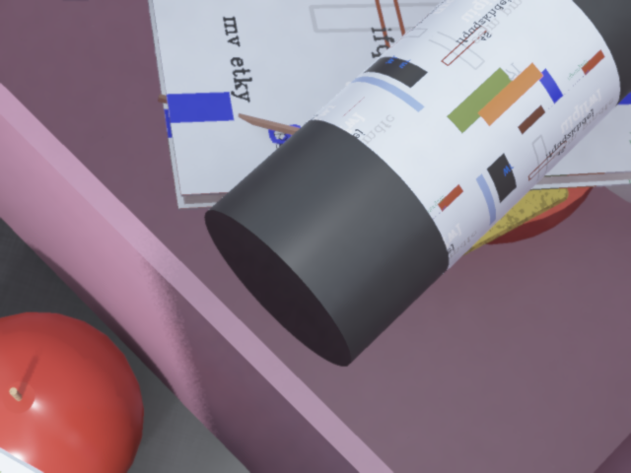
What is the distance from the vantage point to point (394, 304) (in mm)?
389

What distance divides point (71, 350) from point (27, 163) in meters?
0.124

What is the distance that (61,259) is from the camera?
51.6 cm

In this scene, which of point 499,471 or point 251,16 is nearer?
point 251,16

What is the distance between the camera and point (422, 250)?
38.6cm

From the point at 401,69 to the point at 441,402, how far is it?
20.1cm

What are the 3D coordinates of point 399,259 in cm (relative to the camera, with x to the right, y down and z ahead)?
(2.3, 0.6, 38.2)

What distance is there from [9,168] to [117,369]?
0.106 m

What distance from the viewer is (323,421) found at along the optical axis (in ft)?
1.107

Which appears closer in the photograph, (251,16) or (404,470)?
(251,16)

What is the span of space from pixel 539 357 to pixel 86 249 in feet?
0.703

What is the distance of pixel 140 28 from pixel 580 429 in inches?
10.01

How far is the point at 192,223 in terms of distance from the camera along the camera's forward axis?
0.582 metres

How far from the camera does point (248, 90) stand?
18.11 inches

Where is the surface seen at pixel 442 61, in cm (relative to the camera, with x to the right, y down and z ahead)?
(3.6, -4.9, 39.4)

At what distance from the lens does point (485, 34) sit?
0.396m

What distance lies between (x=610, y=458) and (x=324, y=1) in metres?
0.201

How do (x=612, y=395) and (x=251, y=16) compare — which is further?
(x=612, y=395)

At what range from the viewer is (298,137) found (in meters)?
0.396

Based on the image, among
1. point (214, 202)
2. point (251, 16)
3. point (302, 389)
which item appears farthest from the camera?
point (251, 16)

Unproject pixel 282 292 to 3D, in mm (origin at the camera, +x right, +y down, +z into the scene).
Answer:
(-9, 16, 396)

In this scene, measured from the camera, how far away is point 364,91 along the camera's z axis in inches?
15.62

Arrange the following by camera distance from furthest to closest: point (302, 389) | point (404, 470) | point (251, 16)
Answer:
1. point (404, 470)
2. point (251, 16)
3. point (302, 389)
